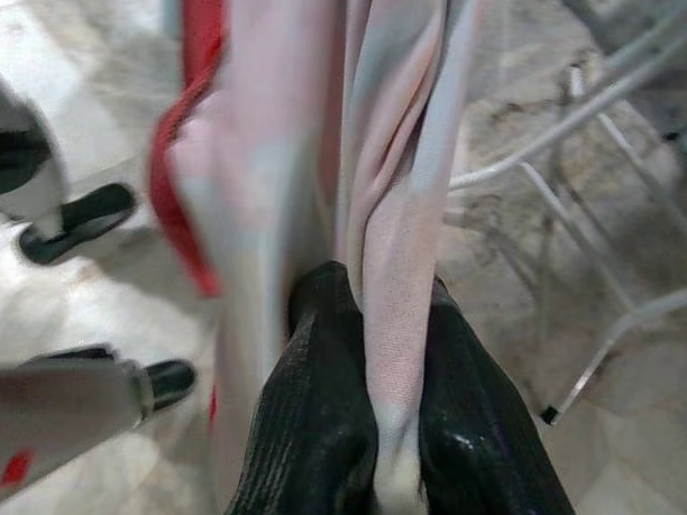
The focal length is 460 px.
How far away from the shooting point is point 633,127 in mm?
1001

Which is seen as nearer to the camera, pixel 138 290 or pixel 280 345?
pixel 280 345

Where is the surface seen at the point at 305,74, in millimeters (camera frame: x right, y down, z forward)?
(-7, -35, 87)

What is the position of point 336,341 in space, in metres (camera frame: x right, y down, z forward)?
(-0.001, 0.012, 0.063)

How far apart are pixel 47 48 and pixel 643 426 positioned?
1.267 metres

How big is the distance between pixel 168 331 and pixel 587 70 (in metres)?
1.021

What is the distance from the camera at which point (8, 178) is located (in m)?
0.408

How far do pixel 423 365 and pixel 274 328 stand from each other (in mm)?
37

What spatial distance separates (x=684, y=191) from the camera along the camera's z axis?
0.983m

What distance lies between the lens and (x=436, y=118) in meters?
0.063

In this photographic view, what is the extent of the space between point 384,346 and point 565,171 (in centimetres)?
99.8

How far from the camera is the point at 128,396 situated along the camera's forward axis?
38.3 centimetres

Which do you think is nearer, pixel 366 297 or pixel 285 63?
pixel 366 297

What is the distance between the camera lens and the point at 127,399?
380 millimetres

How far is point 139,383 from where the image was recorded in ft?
1.360

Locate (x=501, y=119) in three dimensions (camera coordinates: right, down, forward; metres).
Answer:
(0.325, -0.284, 0.932)

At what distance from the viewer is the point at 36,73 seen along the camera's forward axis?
2.436ft

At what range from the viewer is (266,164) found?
3.67 inches

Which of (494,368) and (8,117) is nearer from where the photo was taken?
(494,368)

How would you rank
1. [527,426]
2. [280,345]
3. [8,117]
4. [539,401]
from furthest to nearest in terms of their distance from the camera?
[539,401] > [8,117] > [280,345] > [527,426]

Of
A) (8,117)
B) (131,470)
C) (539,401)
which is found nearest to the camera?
(8,117)

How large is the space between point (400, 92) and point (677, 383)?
3.522 ft

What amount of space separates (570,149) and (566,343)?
402 millimetres
